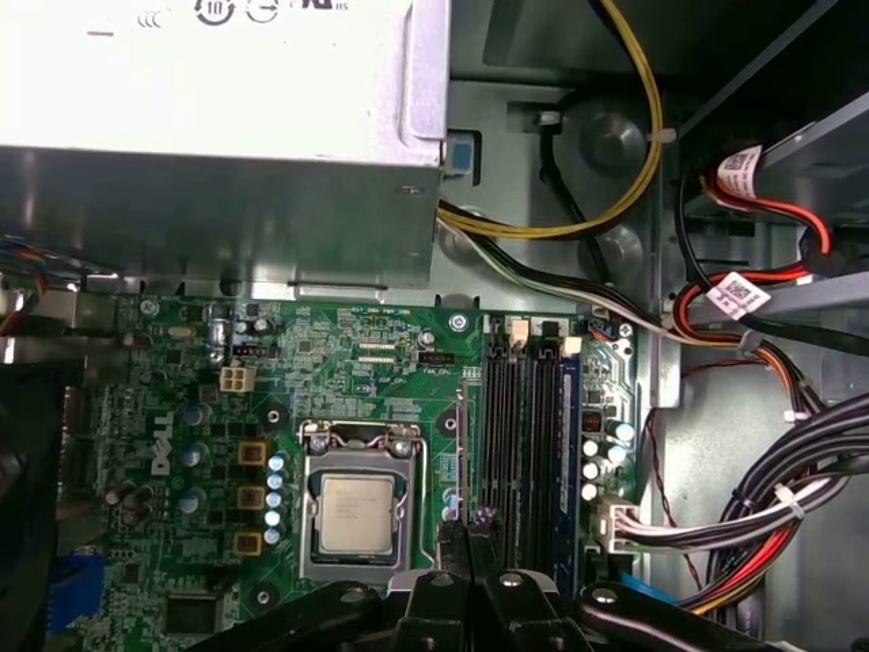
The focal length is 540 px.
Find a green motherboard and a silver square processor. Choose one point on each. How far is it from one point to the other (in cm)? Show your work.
Green motherboard: at (288, 447), depth: about 22.6 cm
Silver square processor: at (355, 501), depth: about 22.0 cm
Difference in the image plane: about 3.6 cm
Depth difference = 22.6 - 22.0 = 0.6 cm
Total distance = sqrt(difference in the image plane^2 + depth difference^2) = sqrt(3.6^2 + 0.6^2) = 3.6 cm
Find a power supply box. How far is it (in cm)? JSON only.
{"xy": [192, 139], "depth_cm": 9.1}
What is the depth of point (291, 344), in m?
0.23
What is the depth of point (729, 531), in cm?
18.0
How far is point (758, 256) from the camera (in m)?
0.24
